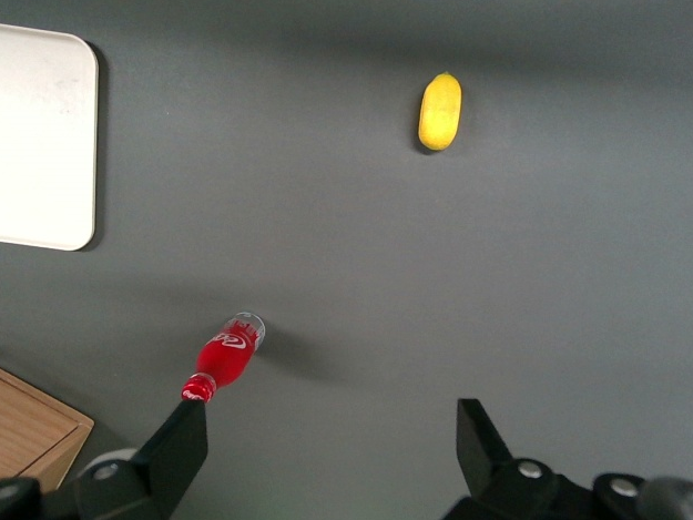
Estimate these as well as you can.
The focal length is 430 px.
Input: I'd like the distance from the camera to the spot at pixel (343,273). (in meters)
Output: Approx. 0.580 m.
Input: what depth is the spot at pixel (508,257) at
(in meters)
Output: Approx. 0.573 m.
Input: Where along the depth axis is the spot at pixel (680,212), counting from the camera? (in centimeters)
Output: Approx. 56.0 cm.
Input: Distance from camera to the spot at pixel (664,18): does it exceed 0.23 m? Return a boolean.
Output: True
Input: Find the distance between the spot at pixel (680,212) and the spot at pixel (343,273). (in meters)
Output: Approx. 0.460 m.
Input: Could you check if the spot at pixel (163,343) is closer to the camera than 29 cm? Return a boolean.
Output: False
